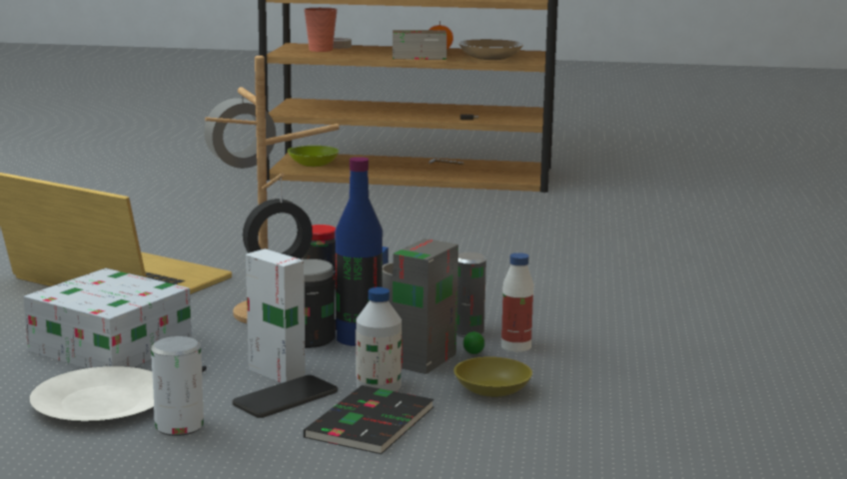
Measured from the camera, the bottle seen at (357, 253) is 202 cm away.
The distance between the lens and the ball seen at (473, 342) is 202 cm.
Straight-line distance, pixel (562, 377) to the bottle seen at (357, 253): 38 cm.
The difference in camera distance, pixel (773, 112) minus pixel (613, 273), is 167 cm.
The estimated depth of the box seen at (426, 302) from the camera is 192 cm.
